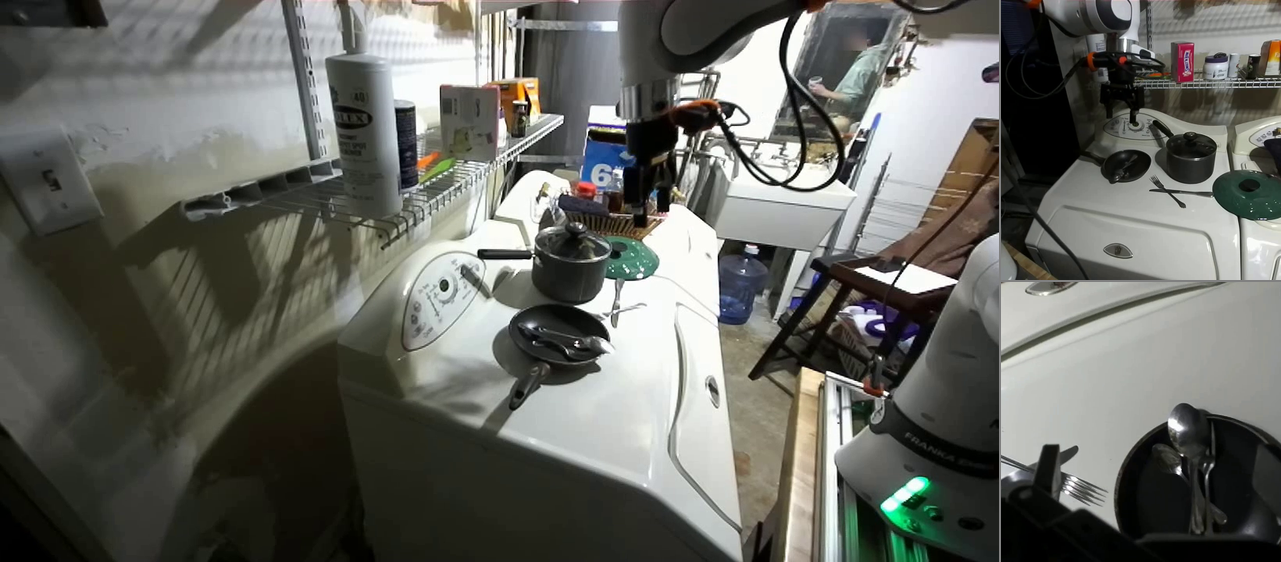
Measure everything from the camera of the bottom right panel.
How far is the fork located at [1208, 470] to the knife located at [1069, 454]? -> Around 6.7 in, point to point.
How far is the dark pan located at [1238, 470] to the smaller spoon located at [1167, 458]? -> Around 3.4 in, point to point.
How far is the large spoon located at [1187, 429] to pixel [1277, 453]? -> Around 10.4 in, point to point.
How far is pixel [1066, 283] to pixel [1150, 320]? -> Around 5.6 in, point to point.
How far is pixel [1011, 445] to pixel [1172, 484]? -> Around 8.1 in, point to point.
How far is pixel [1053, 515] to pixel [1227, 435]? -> Around 14.4 in, point to point.
